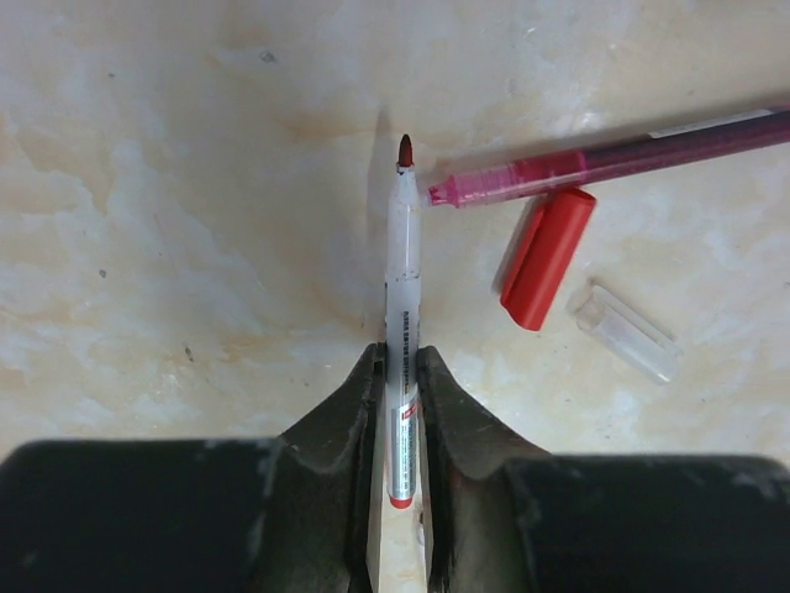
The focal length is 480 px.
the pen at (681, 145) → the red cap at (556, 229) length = 1.4 inches
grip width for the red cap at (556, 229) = 0.5 inches
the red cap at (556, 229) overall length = 1.6 inches
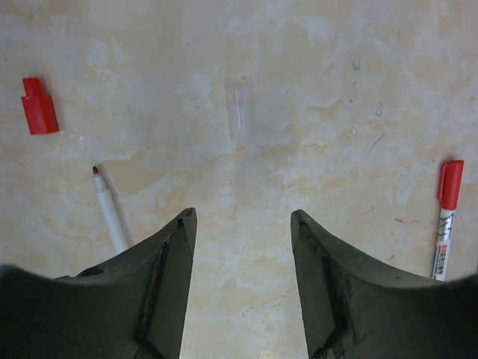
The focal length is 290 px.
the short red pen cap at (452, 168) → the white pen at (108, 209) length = 10.5 inches
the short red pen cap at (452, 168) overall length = 1.6 inches
